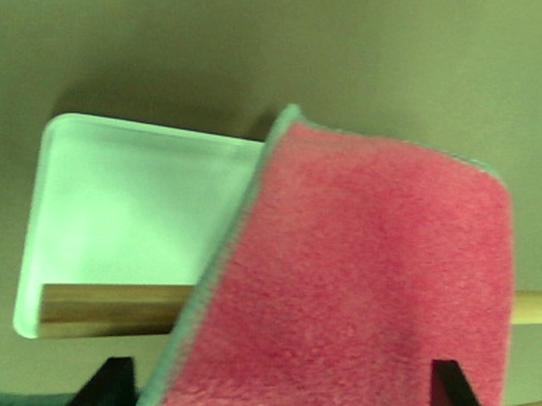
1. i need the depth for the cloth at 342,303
6.7 inches
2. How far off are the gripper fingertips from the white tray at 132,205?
4.7 inches
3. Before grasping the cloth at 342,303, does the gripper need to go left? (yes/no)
no
